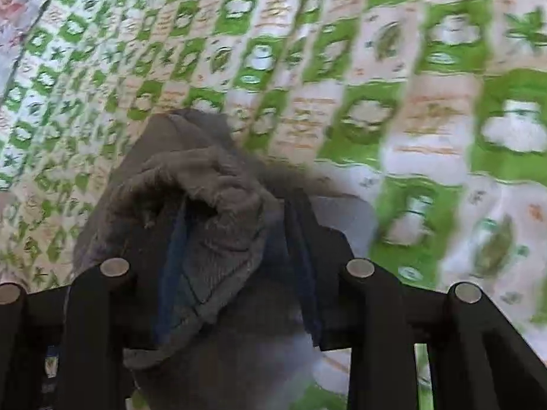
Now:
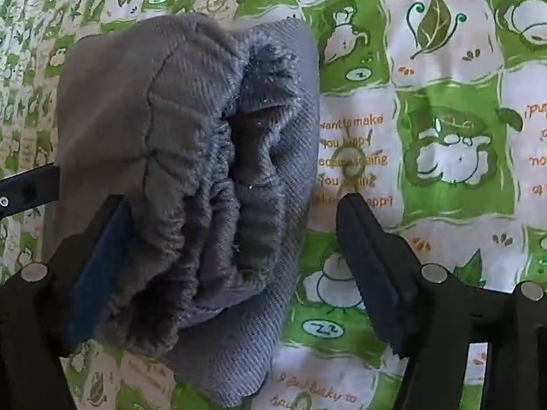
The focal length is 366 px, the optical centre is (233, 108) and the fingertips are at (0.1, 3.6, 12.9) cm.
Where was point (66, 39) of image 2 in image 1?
[154, 86]
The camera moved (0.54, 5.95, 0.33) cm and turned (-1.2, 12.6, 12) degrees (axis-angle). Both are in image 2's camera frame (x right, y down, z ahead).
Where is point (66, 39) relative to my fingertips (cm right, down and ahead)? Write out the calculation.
Same point in image 1: (154, 86)
Lens distortion: too large to triangulate
Estimated depth ~ 31.7 cm
Right of the camera ~ -15.8 cm
Down from the camera ~ -6.5 cm
From the fingertips = (right, down, depth) - fingertips = (-15.8, -6.5, 31.7) - (0.1, 3.6, 12.9) = (-15.9, -10.1, 18.8) cm
Between the fingers? no
